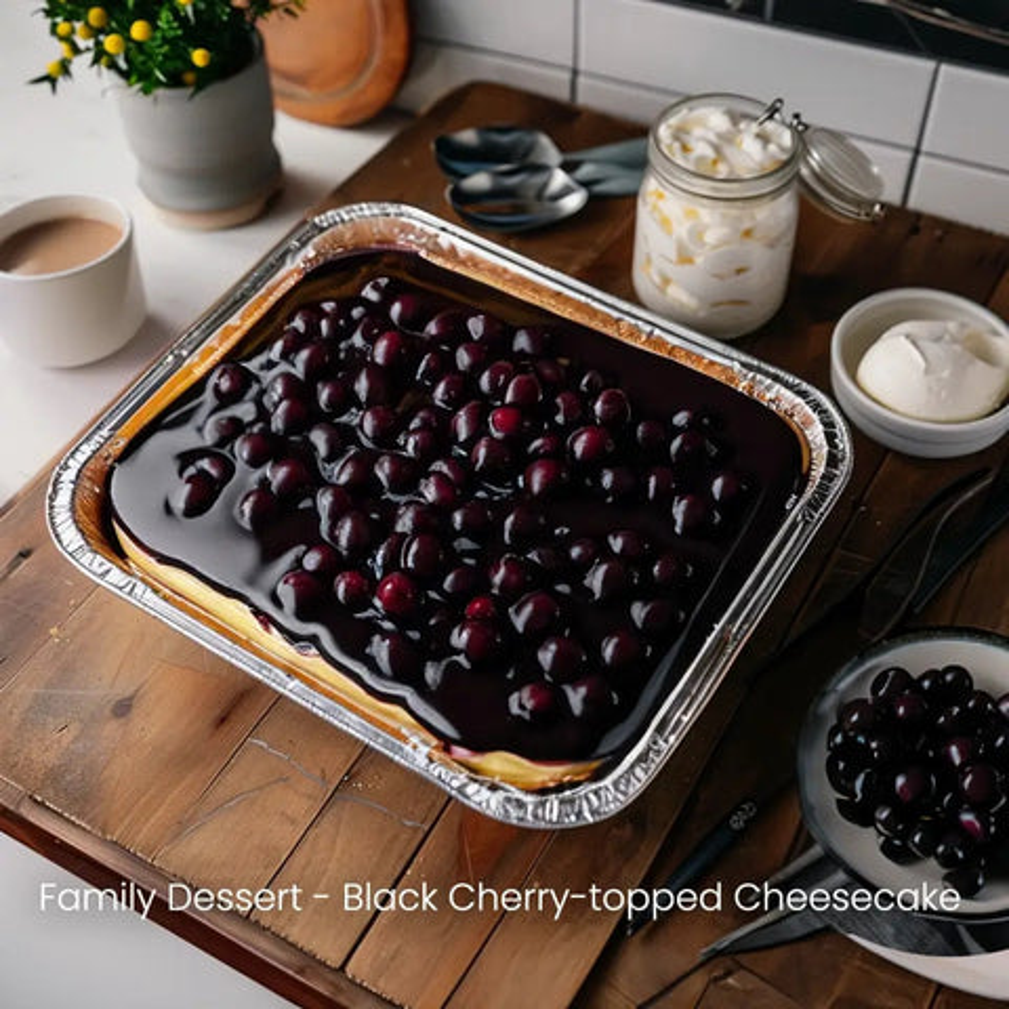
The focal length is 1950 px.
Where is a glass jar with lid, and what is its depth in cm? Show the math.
Position in the image: (734, 209)
Opposite edges: (656, 312), (799, 120)
Apparent size = √((799 - 656)² + (312 - 120)²) = 239 px
Actual size ≈ 13.1 cm
Distance from the camera = focal length · actual size / apparent size = 1950 · 13.1 / 239 = 106.9 cm
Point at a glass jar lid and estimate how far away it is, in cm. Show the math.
Position in the image: (837, 173)
Opposite edges: (793, 118), (877, 219)
Apparent size = √((877 - 793)² + (219 - 118)²) = 131 px
Actual size ≈ 7.3 cm
Distance from the camera = focal length · actual size / apparent size = 1950 · 7.3 / 131 = 108.7 cm
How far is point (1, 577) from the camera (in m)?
1.03
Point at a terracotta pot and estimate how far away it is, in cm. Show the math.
Position in the image: (207, 148)
Opposite edges: (127, 135), (278, 158)
Apparent size = √((278 - 127)² + (158 - 135)²) = 153 px
Actual size ≈ 9.5 cm
Distance from the camera = focal length · actual size / apparent size = 1950 · 9.5 / 153 = 121.1 cm
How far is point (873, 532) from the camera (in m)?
1.03
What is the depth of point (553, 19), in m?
1.26
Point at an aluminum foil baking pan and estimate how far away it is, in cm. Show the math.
Position in the image: (558, 299)
Opposite edges: (110, 413), (791, 564)
Apparent size = √((791 - 110)² + (564 - 413)²) = 698 px
Actual size ≈ 35.9 cm
Distance from the camera = focal length · actual size / apparent size = 1950 · 35.9 / 698 = 100.3 cm
